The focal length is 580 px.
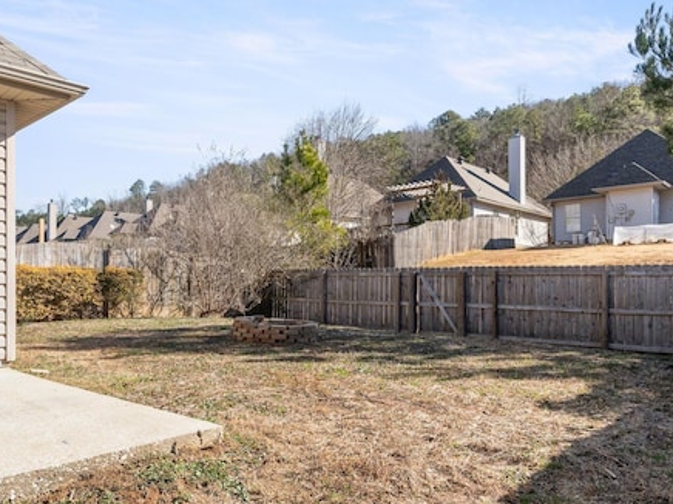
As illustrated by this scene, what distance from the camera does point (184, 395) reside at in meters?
5.04

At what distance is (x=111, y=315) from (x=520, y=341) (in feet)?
29.8

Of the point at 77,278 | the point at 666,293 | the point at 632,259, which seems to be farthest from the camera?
the point at 632,259

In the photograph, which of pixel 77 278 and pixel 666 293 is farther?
pixel 77 278

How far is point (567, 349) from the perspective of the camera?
921cm

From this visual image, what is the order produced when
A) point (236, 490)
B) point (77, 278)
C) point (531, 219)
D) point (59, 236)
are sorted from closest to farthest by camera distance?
1. point (236, 490)
2. point (77, 278)
3. point (531, 219)
4. point (59, 236)

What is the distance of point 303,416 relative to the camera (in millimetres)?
4506

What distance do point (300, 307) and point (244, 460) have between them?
10.1 meters

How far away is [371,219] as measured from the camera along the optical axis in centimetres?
2288

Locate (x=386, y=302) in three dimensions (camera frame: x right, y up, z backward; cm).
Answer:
(100, -103, -1193)

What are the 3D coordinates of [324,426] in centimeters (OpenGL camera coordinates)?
(-9, -127, -427)

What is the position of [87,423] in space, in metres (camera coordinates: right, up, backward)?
(-1.52, -1.04, -3.48)

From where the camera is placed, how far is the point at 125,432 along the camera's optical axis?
10.9ft

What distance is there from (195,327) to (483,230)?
1402 cm

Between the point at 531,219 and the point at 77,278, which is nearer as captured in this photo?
the point at 77,278

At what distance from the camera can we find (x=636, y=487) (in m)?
3.27

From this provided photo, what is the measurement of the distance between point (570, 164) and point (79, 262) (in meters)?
28.1

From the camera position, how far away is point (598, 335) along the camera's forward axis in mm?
9430

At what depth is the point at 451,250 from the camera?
800 inches

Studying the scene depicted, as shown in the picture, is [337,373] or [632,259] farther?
[632,259]

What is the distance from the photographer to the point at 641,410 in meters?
5.13

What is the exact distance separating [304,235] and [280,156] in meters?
6.46

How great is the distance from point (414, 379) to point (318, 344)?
2.96 meters
